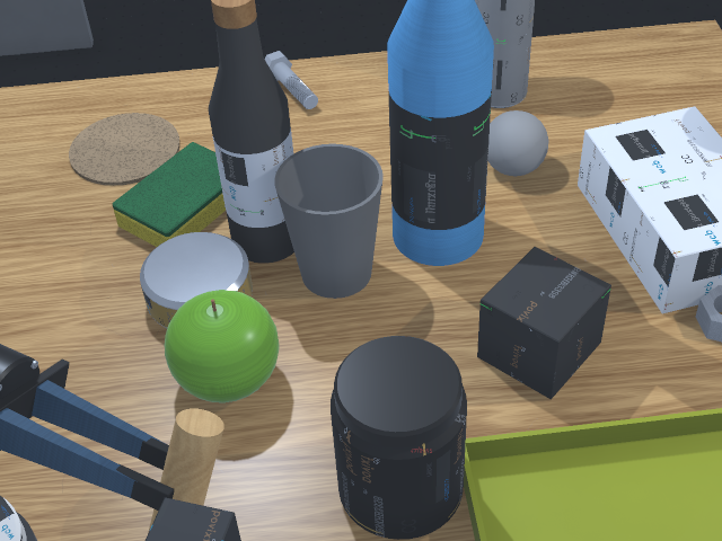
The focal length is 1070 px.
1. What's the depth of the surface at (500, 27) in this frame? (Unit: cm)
approx. 94.5 cm
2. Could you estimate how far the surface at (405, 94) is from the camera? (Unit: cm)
approx. 75.9 cm
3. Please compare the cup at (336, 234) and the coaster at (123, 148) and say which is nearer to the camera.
the cup
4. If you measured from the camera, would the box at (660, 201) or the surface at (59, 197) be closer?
the box at (660, 201)
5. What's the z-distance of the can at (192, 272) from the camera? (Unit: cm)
approx. 82.5 cm
